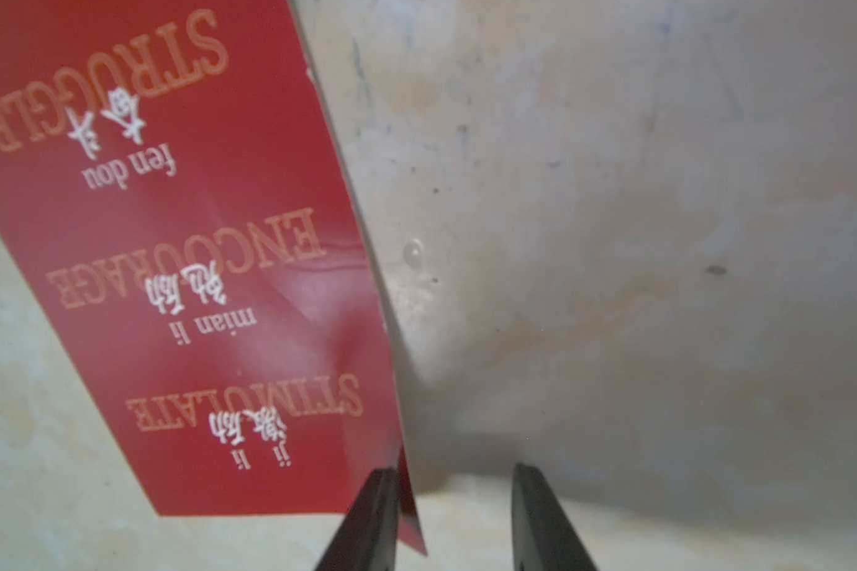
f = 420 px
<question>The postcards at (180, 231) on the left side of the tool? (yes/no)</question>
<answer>Yes.</answer>
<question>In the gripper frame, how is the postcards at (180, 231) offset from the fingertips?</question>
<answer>6.2 cm left, 4.8 cm up, 1.9 cm forward.</answer>
